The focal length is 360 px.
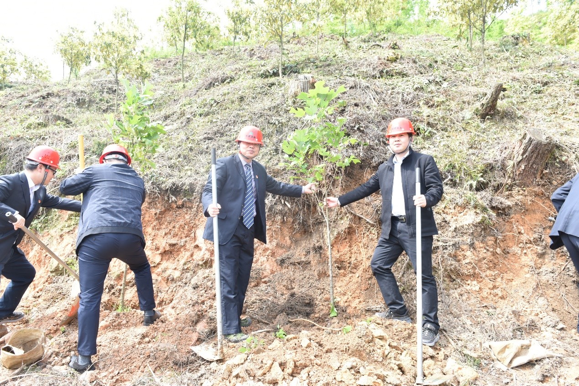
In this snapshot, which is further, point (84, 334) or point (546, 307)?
point (546, 307)

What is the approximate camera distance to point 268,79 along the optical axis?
8.88 metres

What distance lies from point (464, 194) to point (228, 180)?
3.25 metres

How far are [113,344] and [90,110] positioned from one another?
969 centimetres

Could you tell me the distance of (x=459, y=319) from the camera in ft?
13.0

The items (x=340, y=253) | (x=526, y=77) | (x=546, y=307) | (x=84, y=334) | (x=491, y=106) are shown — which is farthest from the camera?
(x=526, y=77)

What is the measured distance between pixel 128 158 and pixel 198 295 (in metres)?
1.94

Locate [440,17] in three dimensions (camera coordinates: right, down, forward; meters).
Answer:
(4.66, -5.44, 11.03)

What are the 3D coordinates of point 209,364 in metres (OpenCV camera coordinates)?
(-0.75, 1.59, 3.32)

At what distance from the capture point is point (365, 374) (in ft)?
9.55

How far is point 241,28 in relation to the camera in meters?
15.6

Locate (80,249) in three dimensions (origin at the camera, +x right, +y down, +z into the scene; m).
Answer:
(-2.02, 0.54, 3.46)

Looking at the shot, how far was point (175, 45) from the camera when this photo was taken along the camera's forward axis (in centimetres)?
1423

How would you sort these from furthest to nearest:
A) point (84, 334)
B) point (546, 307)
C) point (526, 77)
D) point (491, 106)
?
point (526, 77), point (491, 106), point (546, 307), point (84, 334)

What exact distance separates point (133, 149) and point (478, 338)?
4449mm

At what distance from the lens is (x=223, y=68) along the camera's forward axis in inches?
466

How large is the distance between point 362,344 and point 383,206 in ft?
4.83

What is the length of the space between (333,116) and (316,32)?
225 inches

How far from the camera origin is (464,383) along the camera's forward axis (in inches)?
118

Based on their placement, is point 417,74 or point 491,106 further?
point 417,74

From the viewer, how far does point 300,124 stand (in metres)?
6.45

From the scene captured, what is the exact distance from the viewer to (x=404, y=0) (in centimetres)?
1898

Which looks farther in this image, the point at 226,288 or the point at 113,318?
the point at 113,318
